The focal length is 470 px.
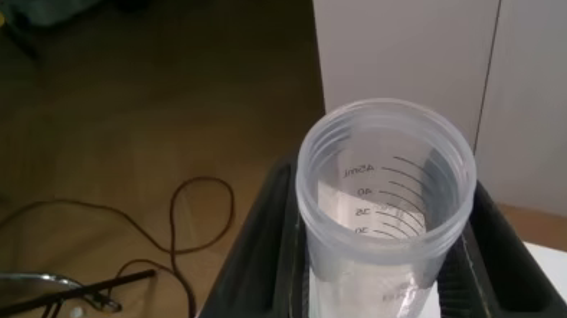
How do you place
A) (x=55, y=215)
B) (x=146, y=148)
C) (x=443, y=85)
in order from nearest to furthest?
(x=443, y=85), (x=55, y=215), (x=146, y=148)

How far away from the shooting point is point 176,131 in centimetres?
198.7

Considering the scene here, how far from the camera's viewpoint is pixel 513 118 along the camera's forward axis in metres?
1.12

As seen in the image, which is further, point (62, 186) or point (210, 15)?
point (210, 15)

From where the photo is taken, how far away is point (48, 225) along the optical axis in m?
1.70

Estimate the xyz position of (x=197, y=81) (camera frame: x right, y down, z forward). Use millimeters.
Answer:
(-394, -361, 2240)

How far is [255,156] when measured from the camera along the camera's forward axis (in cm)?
178.6

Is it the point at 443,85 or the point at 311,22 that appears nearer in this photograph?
the point at 443,85

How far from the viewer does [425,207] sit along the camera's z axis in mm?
109

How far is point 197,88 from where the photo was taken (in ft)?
7.21

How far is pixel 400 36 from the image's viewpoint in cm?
107.1

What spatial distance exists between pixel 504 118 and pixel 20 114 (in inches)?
83.47

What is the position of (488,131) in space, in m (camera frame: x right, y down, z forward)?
(0.538, -0.072, 1.180)

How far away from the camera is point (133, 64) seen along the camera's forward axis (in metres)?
2.46

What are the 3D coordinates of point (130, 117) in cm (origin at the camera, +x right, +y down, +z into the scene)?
(-66.7, -18.0, 211.6)

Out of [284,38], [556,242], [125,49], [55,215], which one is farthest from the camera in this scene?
[125,49]

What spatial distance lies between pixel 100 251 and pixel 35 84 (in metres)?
1.30

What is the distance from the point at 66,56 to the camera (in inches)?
103.55

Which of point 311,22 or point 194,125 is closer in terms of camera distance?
point 194,125

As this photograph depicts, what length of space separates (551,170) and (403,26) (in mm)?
562

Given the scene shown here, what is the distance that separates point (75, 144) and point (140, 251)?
742 mm

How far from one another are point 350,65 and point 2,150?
1.69 meters

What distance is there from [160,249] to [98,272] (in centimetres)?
19.9
